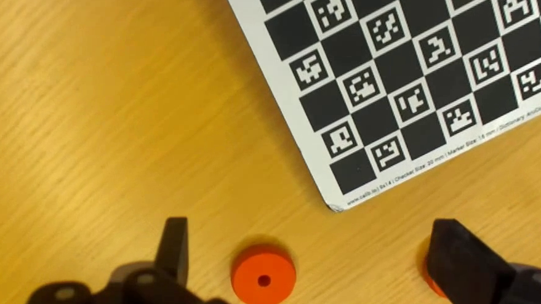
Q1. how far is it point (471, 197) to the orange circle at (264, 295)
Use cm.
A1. 12.9 cm.

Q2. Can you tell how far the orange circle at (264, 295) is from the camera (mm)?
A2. 251 mm.

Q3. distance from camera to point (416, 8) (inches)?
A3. 8.7 in.

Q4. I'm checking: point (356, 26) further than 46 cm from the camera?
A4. No.

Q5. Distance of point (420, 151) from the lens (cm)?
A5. 24.5 cm.

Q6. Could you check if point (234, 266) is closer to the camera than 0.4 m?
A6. Yes.

